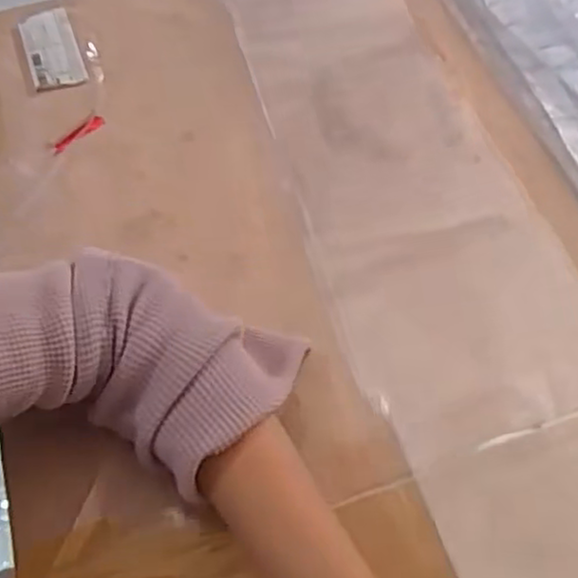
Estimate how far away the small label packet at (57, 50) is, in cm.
55.3
